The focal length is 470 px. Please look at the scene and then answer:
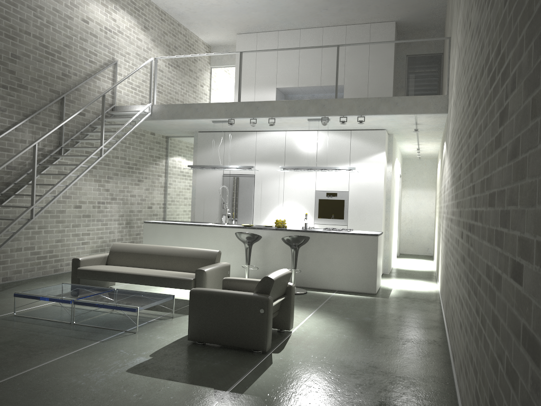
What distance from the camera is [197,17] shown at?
38.6ft

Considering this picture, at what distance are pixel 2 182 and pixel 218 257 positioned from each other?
360cm

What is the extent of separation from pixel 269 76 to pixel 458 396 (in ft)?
33.7

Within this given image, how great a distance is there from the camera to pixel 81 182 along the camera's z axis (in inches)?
349

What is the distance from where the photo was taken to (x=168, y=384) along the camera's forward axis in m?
3.56

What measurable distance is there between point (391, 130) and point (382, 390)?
22.5ft

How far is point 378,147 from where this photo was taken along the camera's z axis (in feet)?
31.1

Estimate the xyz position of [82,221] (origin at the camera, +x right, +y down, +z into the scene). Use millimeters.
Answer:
(-3591, 348, 8957)

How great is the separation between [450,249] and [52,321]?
4.62 metres

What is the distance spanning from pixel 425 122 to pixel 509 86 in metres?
7.05

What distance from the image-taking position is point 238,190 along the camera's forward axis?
10347 mm

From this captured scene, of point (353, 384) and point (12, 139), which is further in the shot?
point (12, 139)

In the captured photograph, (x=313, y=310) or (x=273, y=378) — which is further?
(x=313, y=310)

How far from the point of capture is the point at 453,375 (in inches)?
157

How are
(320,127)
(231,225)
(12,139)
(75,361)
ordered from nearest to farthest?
(75,361) < (12,139) < (231,225) < (320,127)

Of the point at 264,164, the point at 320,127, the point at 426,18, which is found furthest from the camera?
the point at 426,18

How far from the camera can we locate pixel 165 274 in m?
6.17

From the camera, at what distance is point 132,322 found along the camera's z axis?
5.33m

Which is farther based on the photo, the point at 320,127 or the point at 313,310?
the point at 320,127

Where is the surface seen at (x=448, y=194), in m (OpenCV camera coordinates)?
(2.47, -0.11, 6.52)

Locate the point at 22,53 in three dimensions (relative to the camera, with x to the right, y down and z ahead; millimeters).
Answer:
(-3962, -2389, 7500)

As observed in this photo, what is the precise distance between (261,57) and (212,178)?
158 inches

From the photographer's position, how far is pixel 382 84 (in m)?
11.5
